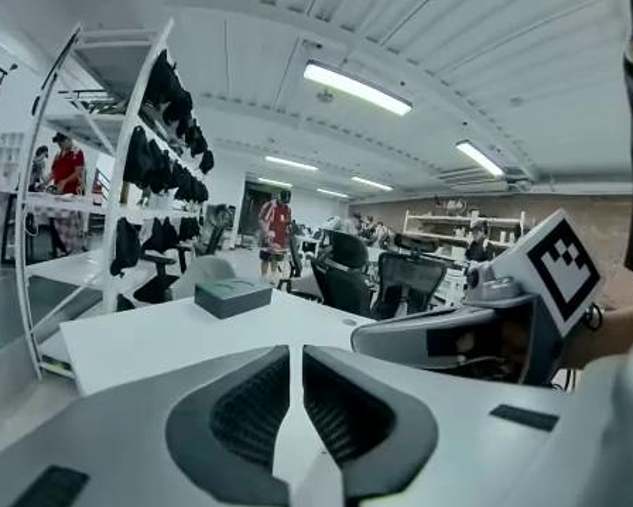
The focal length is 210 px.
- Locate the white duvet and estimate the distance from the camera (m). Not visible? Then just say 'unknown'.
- unknown
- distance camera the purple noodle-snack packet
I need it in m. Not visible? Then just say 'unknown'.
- unknown
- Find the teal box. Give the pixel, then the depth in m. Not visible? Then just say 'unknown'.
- <233, 295>, 0.65 metres
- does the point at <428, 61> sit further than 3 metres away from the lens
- No.
